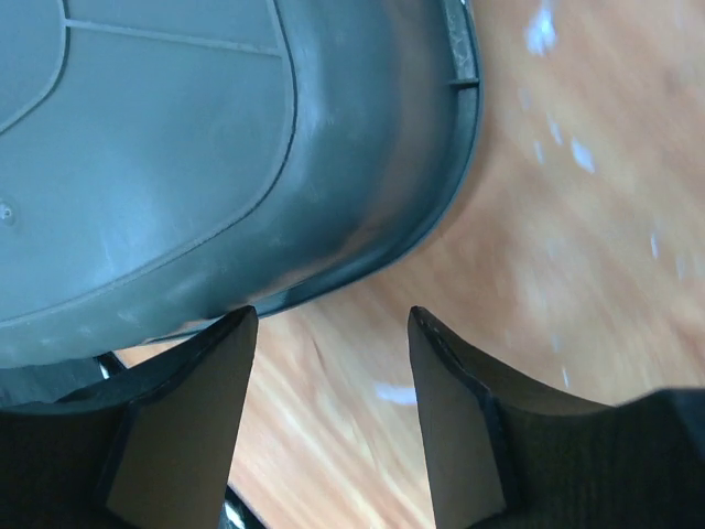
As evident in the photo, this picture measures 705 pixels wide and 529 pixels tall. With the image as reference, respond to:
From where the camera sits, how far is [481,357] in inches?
3.91

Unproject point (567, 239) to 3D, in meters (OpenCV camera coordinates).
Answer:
(0.075, -0.008, 0.146)

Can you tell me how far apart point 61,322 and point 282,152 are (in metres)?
0.078

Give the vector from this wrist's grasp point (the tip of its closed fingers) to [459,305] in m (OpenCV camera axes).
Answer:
(0.048, -0.003, 0.012)

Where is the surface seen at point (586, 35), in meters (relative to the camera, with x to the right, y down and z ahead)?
(0.073, -0.070, 0.130)

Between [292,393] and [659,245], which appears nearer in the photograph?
[659,245]

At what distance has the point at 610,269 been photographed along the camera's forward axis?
14.4 cm

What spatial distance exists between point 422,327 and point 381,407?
0.068 meters

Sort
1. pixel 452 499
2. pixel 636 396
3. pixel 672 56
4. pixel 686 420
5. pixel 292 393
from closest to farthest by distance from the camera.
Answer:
pixel 686 420 < pixel 452 499 < pixel 672 56 < pixel 636 396 < pixel 292 393

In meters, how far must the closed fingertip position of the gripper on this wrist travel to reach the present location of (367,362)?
0.037

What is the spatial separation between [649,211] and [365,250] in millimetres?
93

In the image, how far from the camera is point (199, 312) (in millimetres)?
120

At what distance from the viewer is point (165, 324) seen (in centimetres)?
12.0

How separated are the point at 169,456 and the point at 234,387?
42mm

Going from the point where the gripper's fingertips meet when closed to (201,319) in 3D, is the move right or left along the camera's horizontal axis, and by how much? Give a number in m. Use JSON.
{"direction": "left", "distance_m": 0.037}

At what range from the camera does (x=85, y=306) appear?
4.48 inches

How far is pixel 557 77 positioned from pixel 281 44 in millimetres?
90

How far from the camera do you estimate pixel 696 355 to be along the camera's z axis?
14.4cm

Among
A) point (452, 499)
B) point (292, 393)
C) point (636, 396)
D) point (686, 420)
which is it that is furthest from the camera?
point (292, 393)

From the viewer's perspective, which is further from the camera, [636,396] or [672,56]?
[636,396]

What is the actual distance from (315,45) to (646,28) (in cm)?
10.2

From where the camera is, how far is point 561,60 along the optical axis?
0.439 feet

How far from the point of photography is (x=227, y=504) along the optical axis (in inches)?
8.47

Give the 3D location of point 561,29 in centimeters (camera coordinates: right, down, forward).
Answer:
(6.6, -7.2, 13.2)

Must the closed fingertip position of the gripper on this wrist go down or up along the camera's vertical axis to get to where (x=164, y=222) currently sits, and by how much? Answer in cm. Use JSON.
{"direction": "up", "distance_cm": 3.0}

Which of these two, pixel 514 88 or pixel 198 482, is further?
pixel 514 88

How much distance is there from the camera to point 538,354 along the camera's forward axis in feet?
0.517
